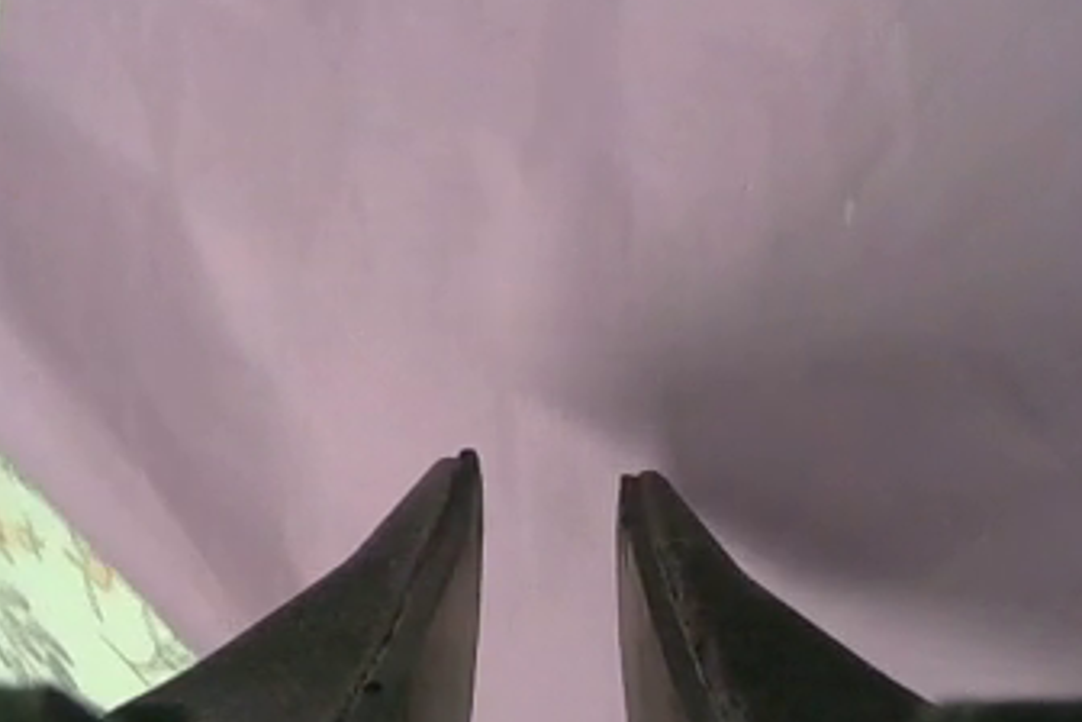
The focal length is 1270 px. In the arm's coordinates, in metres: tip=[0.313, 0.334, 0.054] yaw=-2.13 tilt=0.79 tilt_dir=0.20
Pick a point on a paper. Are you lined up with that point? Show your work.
Paper: pixel (877, 46)
Where the gripper would land if it went straight down: (693, 402)
Error right in the image ≈ 0.022 m
Error up in the image ≈ 0.050 m
Image right, in the arm's axes = (cos(yaw), sin(yaw)) = (cos(-2.13), sin(-2.13)) = (-0.531, -0.848)
Image up, in the arm's axes = (-sin(yaw), cos(yaw)) = (0.848, -0.531)
Move = error right × image right + error up × image up = 0.022 × (-0.531, -0.848) + 0.050 × (0.848, -0.531) = (0.031, -0.045) m
New position = tip + move = (0.313, 0.334) + (0.031, -0.045) = (0.344, 0.289) m
Distance to move = √(0.031² + (-0.045)²) = 0.055 m
Lined up (within 0.02 m)? 0.055 ≥ 0.02, so no
